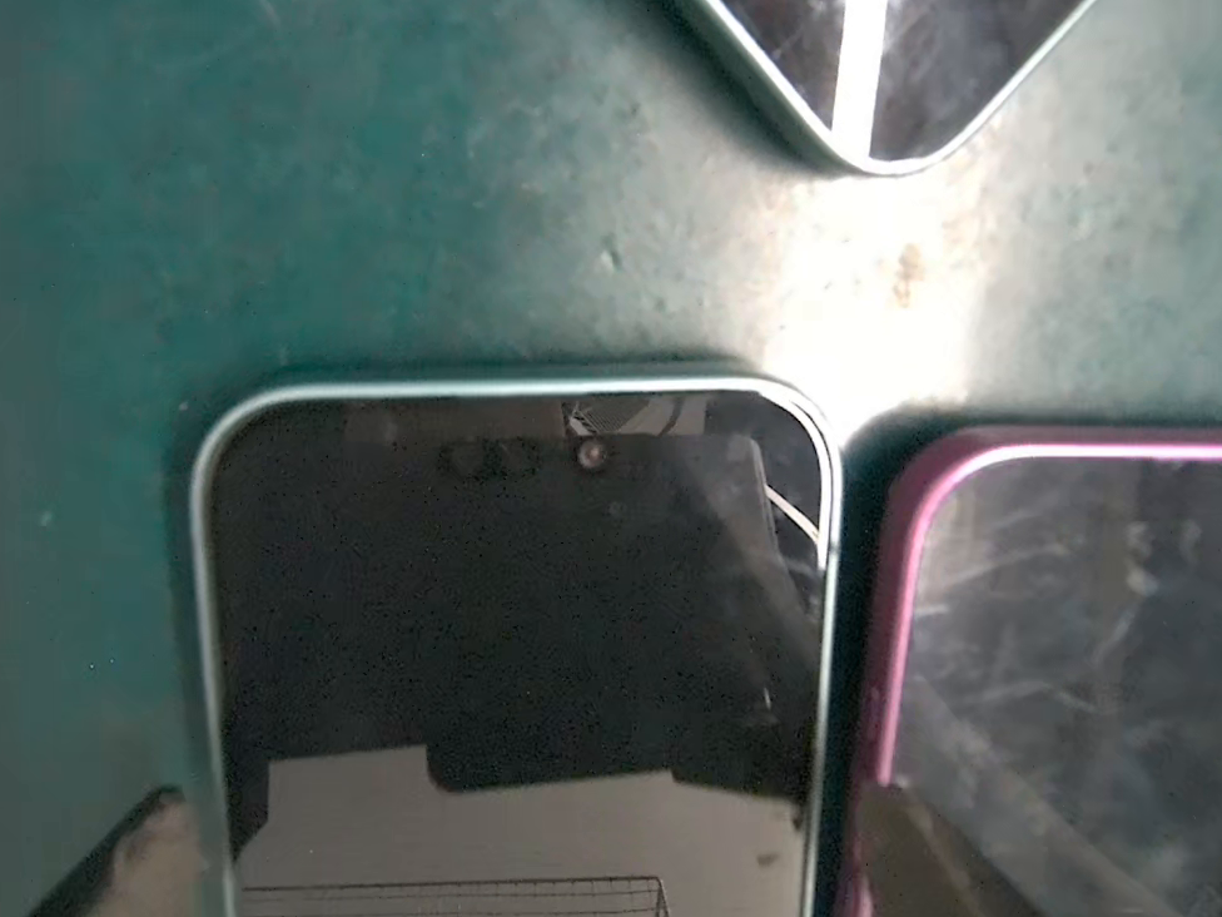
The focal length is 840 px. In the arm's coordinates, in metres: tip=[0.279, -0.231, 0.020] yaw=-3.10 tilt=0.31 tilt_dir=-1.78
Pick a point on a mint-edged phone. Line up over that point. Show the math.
Mint-edged phone: at (513, 683)
Where the gripper would land: (513, 780)
Gap right in the image ~ 0.001 m
Gap up in the image ~ 0.013 m
Image right, in the arm's axes = (cos(yaw), sin(yaw)) = (cos(-3.10), sin(-3.10)) = (-0.999, -0.042)
Image up, in the arm's axes = (-sin(yaw), cos(yaw)) = (0.042, -0.999)
Move = gap right * image right + gap up * image up = 0.001 * (-0.999, -0.042) + 0.013 * (0.042, -0.999) = (0.000, -0.013) m
New position = tip + move = (0.279, -0.231) + (0.000, -0.013) = (0.279, -0.244) m
Distance to move = sqrt(0.000**2 + (-0.013)**2) = 0.013 m
Lined up before the move (within 0.02 m)? 0.013 < 0.02, so yes
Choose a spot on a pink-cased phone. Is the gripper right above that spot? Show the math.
Pink-cased phone: at (1161, 746)
Where the gripper would land: (513, 780)
Gap right in the image ~ 0.085 m
Gap up in the image ~ 0.001 m
Image right, in the arm's axes = (cos(yaw), sin(yaw)) = (cos(-3.10), sin(-3.10)) = (-0.999, -0.042)
Image up, in the arm's axes = (-sin(yaw), cos(yaw)) = (0.042, -0.999)
Move = gap right * image right + gap up * image up = 0.085 * (-0.999, -0.042) + 0.001 * (0.042, -0.999) = (-0.085, -0.005) m
New position = tip + move = (0.279, -0.231) + (-0.085, -0.005) = (0.194, -0.236) m
Distance to move = sqrt((-0.085)**2 + (-0.005)**2) = 0.085 m
Lined up (within 0.02 m)? 0.085 >= 0.02, so no
